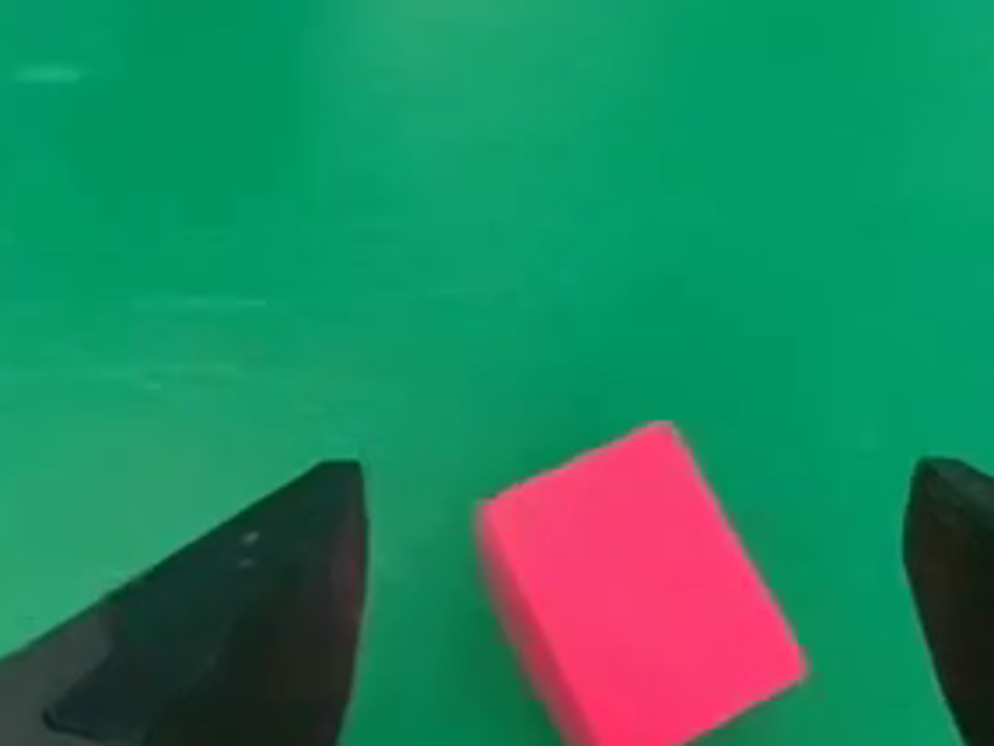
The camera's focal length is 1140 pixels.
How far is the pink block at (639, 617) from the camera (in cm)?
14.4
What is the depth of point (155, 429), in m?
0.171
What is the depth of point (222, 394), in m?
0.175
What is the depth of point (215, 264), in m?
0.183
